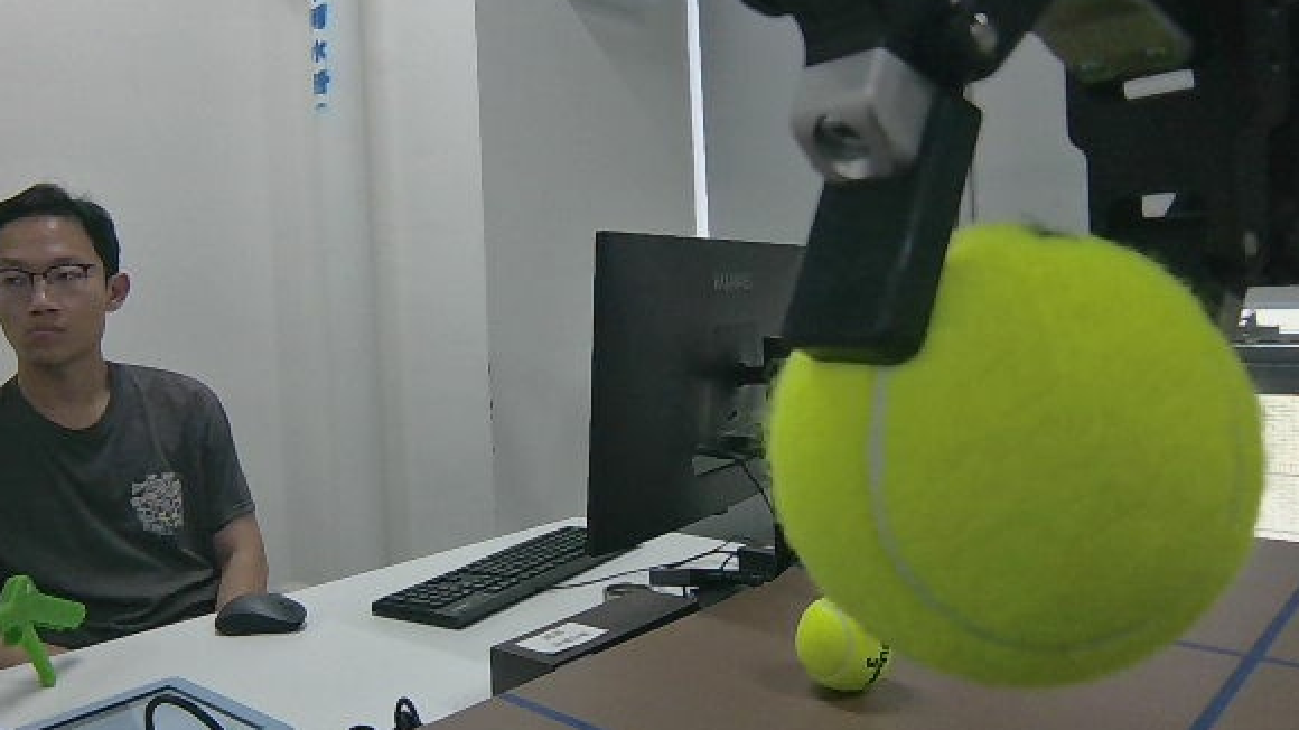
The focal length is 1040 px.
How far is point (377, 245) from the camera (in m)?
2.561
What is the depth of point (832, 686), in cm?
73.1
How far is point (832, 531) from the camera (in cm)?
15.1
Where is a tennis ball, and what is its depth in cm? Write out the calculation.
Position in the image: (1026, 498)
Edges: (839, 603), (1213, 326)
Size in the image = √((1213 − 839)² + (603 − 326)²) = 465 px
Actual size ≈ 6.8 cm
Distance from the camera = focal length × actual size ÷ size in the image = 1040 × 6.8 ÷ 465 = 15.2 cm
